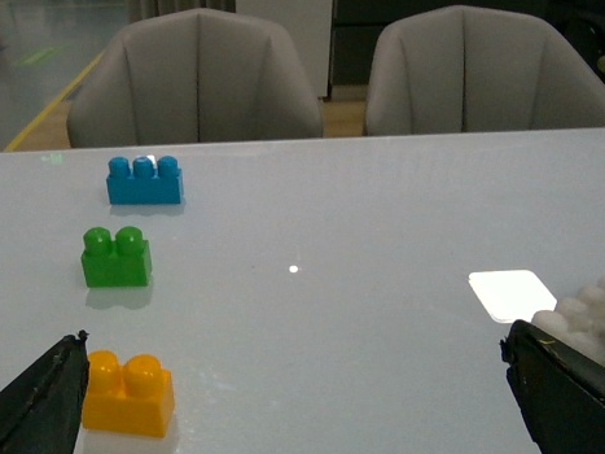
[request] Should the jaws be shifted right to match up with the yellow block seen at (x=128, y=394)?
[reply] No.
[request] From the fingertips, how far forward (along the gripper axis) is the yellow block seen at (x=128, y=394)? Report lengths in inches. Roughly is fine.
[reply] 7 in.
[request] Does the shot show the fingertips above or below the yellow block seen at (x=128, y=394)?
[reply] Above.
